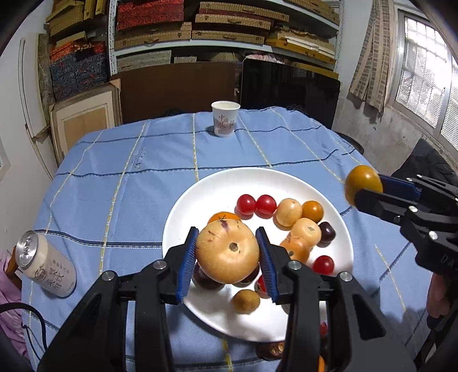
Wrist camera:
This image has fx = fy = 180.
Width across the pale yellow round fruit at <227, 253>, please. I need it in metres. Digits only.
0.038
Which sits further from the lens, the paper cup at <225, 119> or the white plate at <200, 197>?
paper cup
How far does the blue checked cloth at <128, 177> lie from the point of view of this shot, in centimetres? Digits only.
31.1
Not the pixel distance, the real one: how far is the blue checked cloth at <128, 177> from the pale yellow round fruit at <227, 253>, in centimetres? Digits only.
29.8
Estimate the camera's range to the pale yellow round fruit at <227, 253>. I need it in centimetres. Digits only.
9.3
